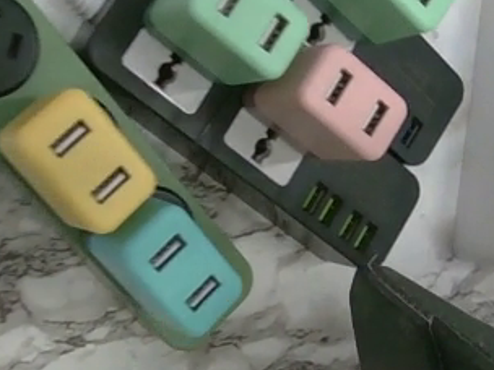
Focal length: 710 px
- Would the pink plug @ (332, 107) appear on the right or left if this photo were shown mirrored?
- Left
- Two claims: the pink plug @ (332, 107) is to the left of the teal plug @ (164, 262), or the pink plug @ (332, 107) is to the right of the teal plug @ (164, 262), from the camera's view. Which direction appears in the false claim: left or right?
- Left
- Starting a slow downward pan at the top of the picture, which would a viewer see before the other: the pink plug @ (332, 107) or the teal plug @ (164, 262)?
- The pink plug
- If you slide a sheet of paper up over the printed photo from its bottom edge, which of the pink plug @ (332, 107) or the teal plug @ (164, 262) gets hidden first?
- The teal plug
